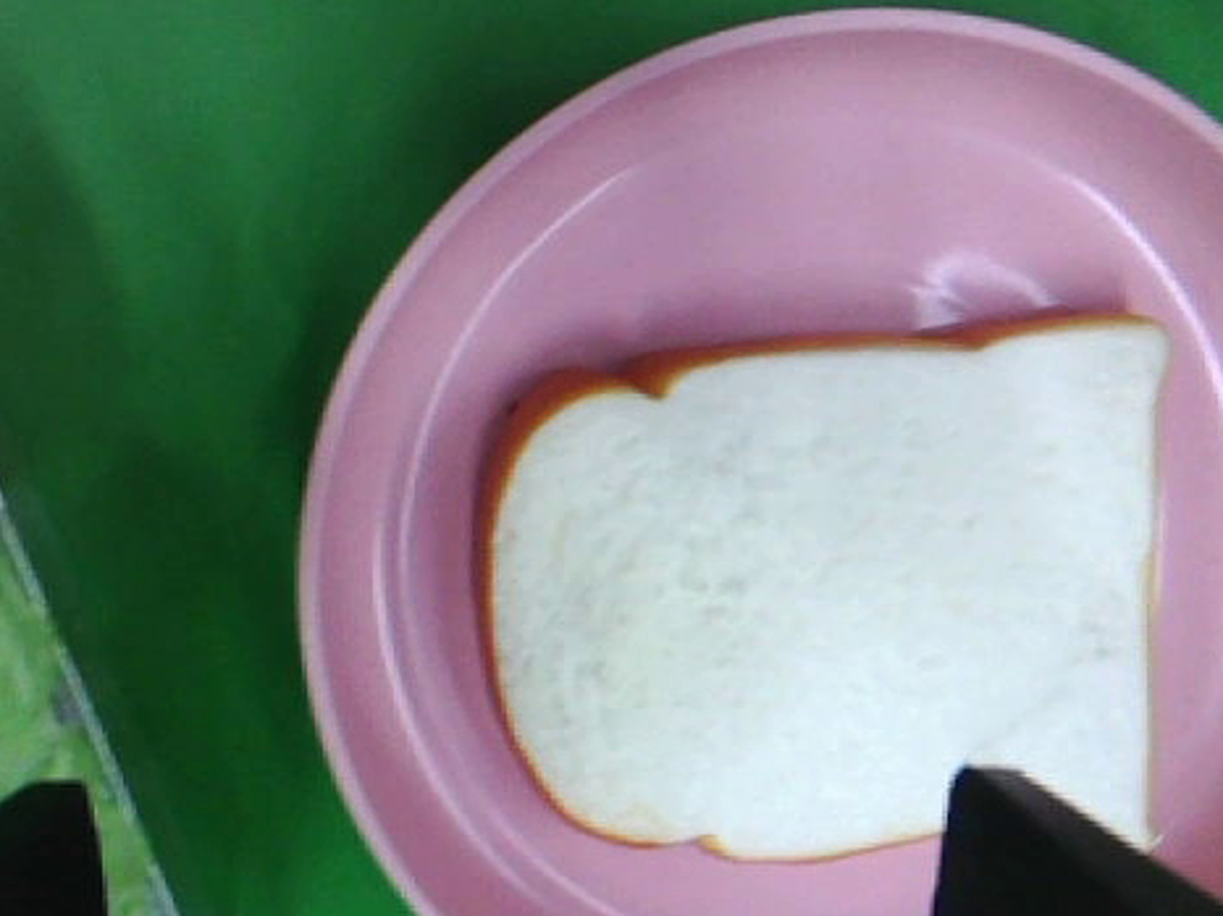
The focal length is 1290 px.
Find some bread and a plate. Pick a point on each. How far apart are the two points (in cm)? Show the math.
Bread: at (793, 581), depth ≈ 24.2 cm
Plate: at (864, 169), depth ≈ 24.6 cm
Offset across the image ≈ 7.9 cm
Depth offset = 24.6 - 24.2 = 0.4 cm
Total distance = sqrt(offset across the image^2 + depth offset^2) = sqrt(7.9^2 + 0.4^2) = 7.9 cm
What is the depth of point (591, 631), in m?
0.242
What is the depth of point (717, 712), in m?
0.246
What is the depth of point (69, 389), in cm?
24.8
